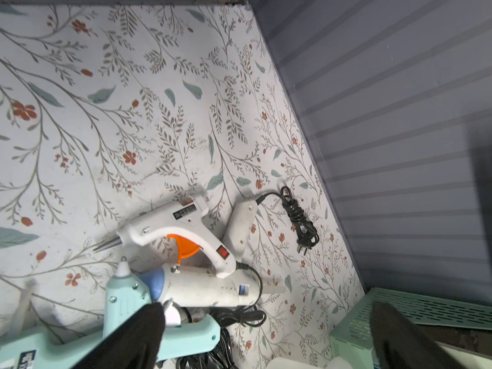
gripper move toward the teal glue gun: left by 7.4 in, then down by 4.0 in, then forward by 1.4 in
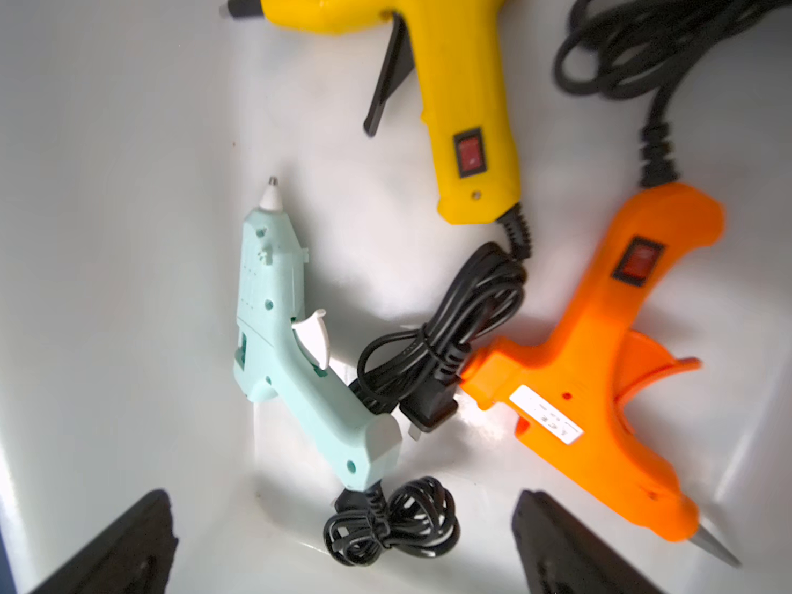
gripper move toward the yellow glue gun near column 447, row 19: right by 1.3 in, then up by 4.5 in, then forward by 3.7 in
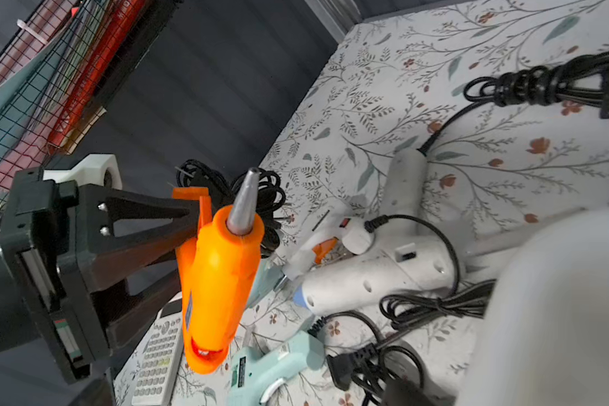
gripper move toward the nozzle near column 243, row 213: left by 0.2 in, then up by 0.4 in, then forward by 2.7 in
